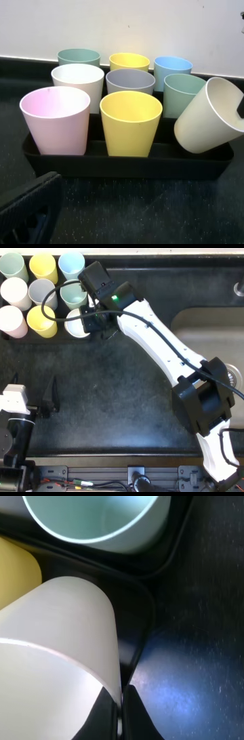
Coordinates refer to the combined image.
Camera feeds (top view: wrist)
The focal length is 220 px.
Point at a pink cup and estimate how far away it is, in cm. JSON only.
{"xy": [55, 118], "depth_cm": 23.5}
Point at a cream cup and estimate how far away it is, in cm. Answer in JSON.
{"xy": [207, 118], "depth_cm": 24.9}
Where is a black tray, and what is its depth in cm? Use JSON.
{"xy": [127, 166], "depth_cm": 27.6}
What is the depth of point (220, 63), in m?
0.502
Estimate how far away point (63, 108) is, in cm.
29.4
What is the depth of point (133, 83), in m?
0.381
